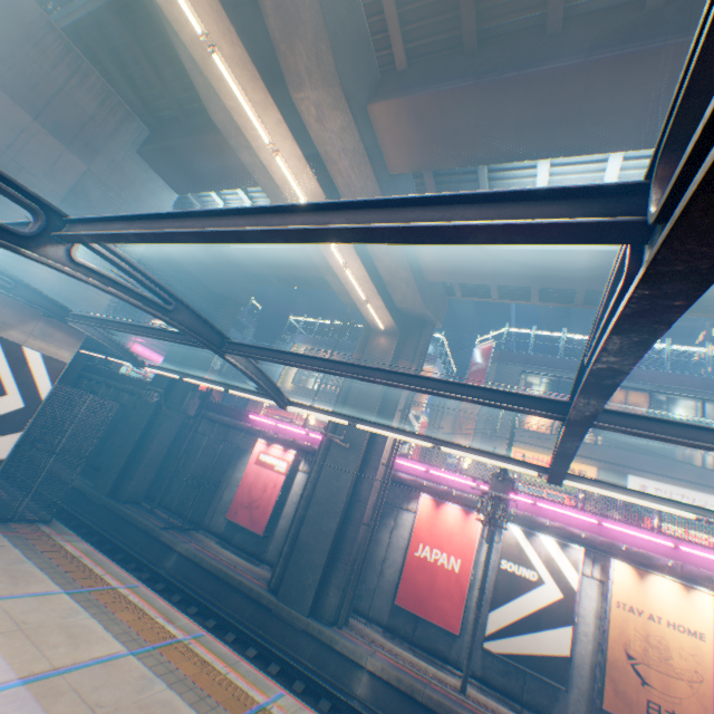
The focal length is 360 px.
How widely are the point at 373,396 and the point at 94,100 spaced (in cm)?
1535

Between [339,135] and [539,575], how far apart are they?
52.7 feet

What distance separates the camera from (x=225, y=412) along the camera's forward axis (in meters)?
23.5

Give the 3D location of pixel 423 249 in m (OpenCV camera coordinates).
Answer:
(2.54, -4.12, 13.66)

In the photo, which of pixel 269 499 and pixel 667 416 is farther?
pixel 667 416

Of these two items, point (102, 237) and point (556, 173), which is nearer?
point (102, 237)

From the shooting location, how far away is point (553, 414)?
16.5 feet

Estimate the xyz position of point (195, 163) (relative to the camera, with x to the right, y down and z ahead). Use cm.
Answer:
(-610, -732, 1350)

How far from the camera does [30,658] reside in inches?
270

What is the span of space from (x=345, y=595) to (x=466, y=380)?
21.2 metres

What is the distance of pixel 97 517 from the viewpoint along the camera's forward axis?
1922 cm

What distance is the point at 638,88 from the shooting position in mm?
7148

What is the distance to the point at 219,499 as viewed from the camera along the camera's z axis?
803 inches

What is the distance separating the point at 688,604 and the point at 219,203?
24012 mm

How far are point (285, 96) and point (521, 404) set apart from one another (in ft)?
29.1

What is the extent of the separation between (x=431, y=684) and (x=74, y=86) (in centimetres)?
2331

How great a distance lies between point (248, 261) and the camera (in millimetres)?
19219

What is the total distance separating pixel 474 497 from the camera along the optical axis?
1549 cm

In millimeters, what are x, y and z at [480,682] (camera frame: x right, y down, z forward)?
(4467, 11785, 12938)

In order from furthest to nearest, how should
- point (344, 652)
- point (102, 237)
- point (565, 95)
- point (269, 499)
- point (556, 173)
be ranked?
point (269, 499) → point (344, 652) → point (556, 173) → point (565, 95) → point (102, 237)

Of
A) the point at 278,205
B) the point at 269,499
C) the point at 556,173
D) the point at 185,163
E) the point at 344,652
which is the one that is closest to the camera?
the point at 278,205

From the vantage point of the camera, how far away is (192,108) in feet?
43.7
